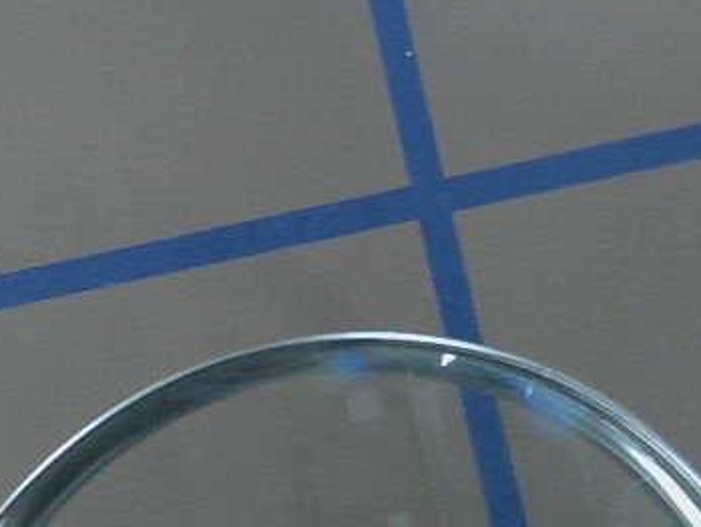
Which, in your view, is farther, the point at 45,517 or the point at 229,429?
the point at 229,429

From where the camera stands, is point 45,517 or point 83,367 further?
point 83,367

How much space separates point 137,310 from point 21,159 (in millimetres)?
56

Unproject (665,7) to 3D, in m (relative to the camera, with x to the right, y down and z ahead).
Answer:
(0.092, -0.075, 0.280)

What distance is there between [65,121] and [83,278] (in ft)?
0.153

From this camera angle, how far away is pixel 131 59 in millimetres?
276

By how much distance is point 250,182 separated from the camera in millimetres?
273

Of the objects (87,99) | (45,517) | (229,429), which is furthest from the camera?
(87,99)

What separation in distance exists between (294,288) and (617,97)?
0.359 ft

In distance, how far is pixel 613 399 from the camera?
26.8cm

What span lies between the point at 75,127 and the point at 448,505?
0.153m

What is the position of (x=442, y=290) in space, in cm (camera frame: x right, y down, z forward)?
(2.7, 0.8, 27.1)

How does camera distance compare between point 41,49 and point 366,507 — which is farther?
point 41,49

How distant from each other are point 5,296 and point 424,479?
0.132 m

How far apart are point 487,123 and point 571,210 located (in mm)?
35

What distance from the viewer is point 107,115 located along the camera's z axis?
275 mm

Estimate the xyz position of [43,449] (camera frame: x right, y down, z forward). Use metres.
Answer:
(-0.089, 0.054, 0.264)

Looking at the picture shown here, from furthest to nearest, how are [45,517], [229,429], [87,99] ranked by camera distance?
[87,99] > [229,429] > [45,517]

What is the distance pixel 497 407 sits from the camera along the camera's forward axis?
264 millimetres

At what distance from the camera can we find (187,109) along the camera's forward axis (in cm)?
27.5

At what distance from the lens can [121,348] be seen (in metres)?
0.268

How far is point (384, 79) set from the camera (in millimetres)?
277

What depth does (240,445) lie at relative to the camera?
25.4cm
